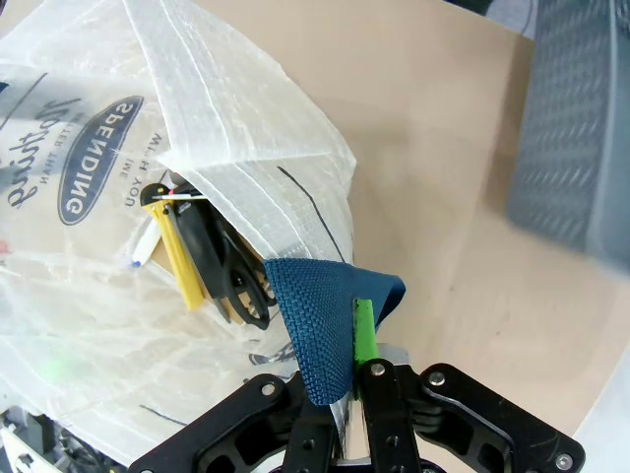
Tell me how far into the scene the point at 554,334 sits, measured from the camera.
Answer:
13.0 inches
Estimate the distance between the camera and the point at 401,262.
Answer:
13.5 inches
I want to know how far the point at 533,367 is from the point at 483,137.
Answer:
10.1 inches
